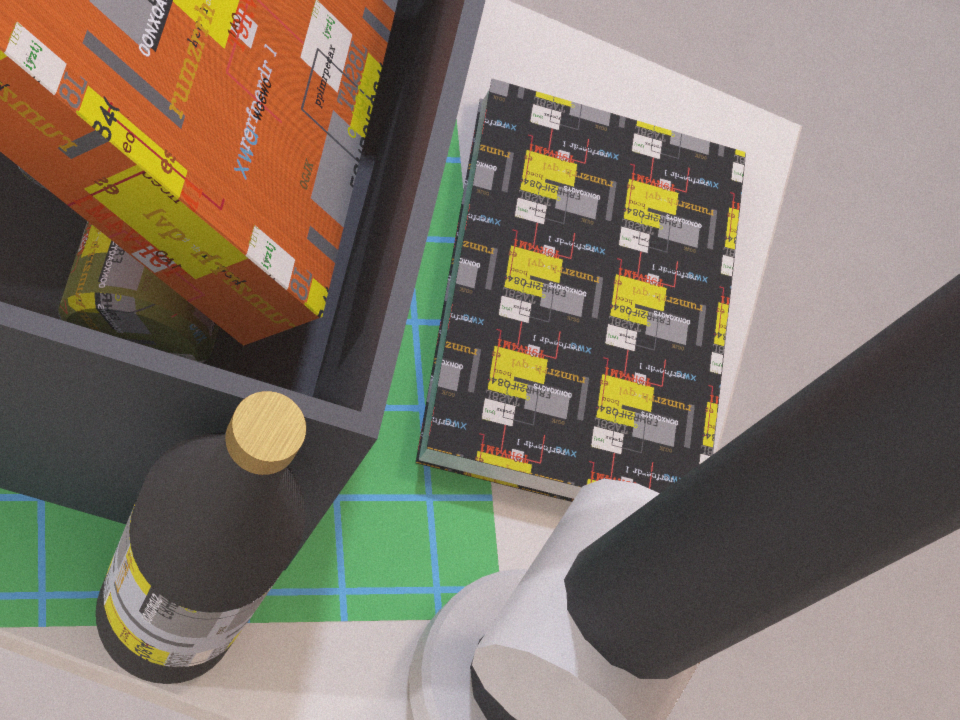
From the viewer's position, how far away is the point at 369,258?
1.07m

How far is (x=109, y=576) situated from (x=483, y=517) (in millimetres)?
236

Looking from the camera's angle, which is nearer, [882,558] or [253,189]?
[882,558]

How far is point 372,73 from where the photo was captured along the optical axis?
1.06 m

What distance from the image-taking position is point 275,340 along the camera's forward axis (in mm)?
1142

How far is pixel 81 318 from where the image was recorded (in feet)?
3.47

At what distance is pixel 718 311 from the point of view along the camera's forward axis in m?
1.20

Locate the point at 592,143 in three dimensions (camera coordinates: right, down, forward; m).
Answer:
(0.069, -0.133, 1.223)

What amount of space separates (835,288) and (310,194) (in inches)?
53.26

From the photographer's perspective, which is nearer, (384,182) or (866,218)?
(384,182)

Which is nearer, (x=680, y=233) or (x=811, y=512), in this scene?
(x=811, y=512)

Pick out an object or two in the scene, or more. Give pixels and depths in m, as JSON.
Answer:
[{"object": "book", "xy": [583, 300], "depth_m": 1.181}]

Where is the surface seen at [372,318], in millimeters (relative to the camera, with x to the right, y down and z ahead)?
(-52, -20, 969)

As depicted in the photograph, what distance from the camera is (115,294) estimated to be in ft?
3.40

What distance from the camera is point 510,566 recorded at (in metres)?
1.13

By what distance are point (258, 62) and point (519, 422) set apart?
0.896 feet

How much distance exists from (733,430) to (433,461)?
3.456ft

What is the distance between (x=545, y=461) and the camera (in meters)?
1.14
